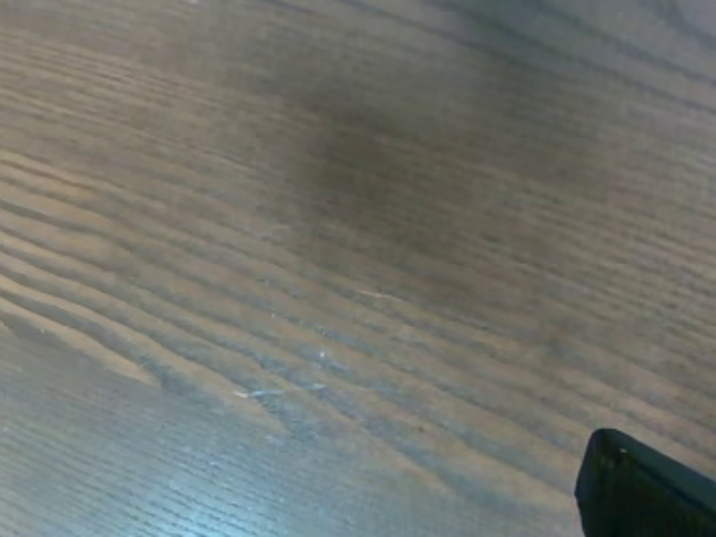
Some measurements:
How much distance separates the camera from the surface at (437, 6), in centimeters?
30.9 cm.
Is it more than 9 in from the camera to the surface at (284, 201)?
yes
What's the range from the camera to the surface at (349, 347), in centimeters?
I'd estimate 28.2 cm.
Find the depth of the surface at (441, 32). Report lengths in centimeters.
Roughly 30.7 cm from the viewpoint.
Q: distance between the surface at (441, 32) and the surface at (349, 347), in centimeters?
It's about 15.4 cm.
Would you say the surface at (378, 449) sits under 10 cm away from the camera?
no
